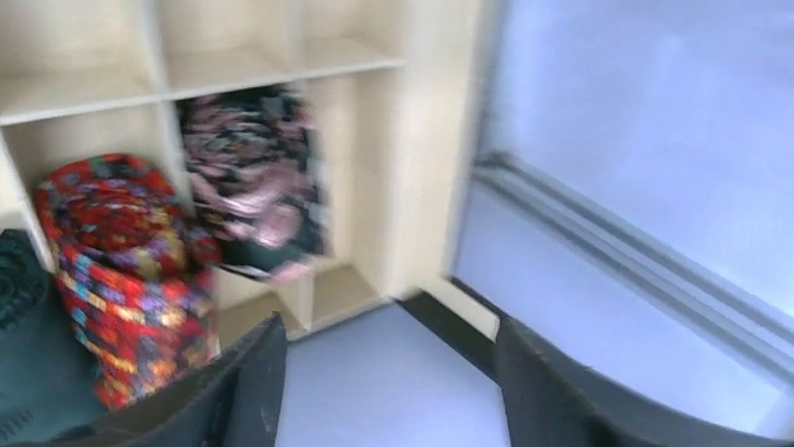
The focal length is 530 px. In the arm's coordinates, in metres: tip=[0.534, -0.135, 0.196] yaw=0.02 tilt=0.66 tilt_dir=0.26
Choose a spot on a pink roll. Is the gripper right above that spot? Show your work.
Pink roll: at (255, 179)
Going straight down, the gripper lands at: (197, 137)
Error right in the image: about 0.014 m
Error up in the image: about -0.015 m
Image right, in the arm's axes = (cos(yaw), sin(yaw)) = (cos(0.02), sin(0.02)) = (1.000, 0.020)
Image up, in the arm's axes = (-sin(yaw), cos(yaw)) = (-0.020, 1.000)
Move = error right * image right + error up * image up = 0.014 * (1.000, 0.020) + (-0.015) * (-0.020, 1.000) = (0.014, -0.015) m
Target = tip + move = (0.534, -0.135) + (0.014, -0.015) = (0.548, -0.150) m
Length of the move = sqrt(0.014^2 + (-0.015)^2) = 0.021 m
Lined up (within 0.02 m)? 0.021 >= 0.02, so no
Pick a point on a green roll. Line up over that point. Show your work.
Green roll: at (0, 345)
Going straight down, the gripper lands at: (197, 137)
Error right in the image: about -0.100 m
Error up in the image: about -0.037 m
Image right, in the arm's axes = (cos(yaw), sin(yaw)) = (cos(0.02), sin(0.02)) = (1.000, 0.020)
Image up, in the arm's axes = (-sin(yaw), cos(yaw)) = (-0.020, 1.000)
Move = error right * image right + error up * image up = -0.100 * (1.000, 0.020) + (-0.037) * (-0.020, 1.000) = (-0.099, -0.039) m
Target = tip + move = (0.534, -0.135) + (-0.099, -0.039) = (0.435, -0.174) m
Length of the move = sqrt((-0.099)^2 + (-0.039)^2) = 0.106 m
Already lined up (within 0.02 m)? 0.106 >= 0.02, so no
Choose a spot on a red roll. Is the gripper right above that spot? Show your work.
Red roll: at (131, 277)
Going straight down, the gripper lands at: (197, 137)
Error right in the image: about -0.049 m
Error up in the image: about -0.023 m
Image right, in the arm's axes = (cos(yaw), sin(yaw)) = (cos(0.02), sin(0.02)) = (1.000, 0.020)
Image up, in the arm's axes = (-sin(yaw), cos(yaw)) = (-0.020, 1.000)
Move = error right * image right + error up * image up = -0.049 * (1.000, 0.020) + (-0.023) * (-0.020, 1.000) = (-0.049, -0.024) m
Target = tip + move = (0.534, -0.135) + (-0.049, -0.024) = (0.485, -0.159) m
Length of the move = sqrt((-0.049)^2 + (-0.024)^2) = 0.055 m
Lined up (within 0.02 m)? 0.055 >= 0.02, so no
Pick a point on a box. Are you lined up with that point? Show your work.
Box: at (429, 113)
Going straight down, the gripper lands at: (197, 137)
Error right in the image: about 0.123 m
Error up in the image: about -0.019 m (measured in the arm's xy plane; from this camera angle, the point appears above the landing spot)
Image right, in the arm's axes = (cos(yaw), sin(yaw)) = (cos(0.02), sin(0.02)) = (1.000, 0.020)
Image up, in the arm's axes = (-sin(yaw), cos(yaw)) = (-0.020, 1.000)
Move = error right * image right + error up * image up = 0.123 * (1.000, 0.020) + (-0.019) * (-0.020, 1.000) = (0.123, -0.017) m
Target = tip + move = (0.534, -0.135) + (0.123, -0.017) = (0.657, -0.152) m
Length of the move = sqrt(0.123^2 + (-0.017)^2) = 0.124 m
Lined up (within 0.02 m)? 0.124 >= 0.02, so no
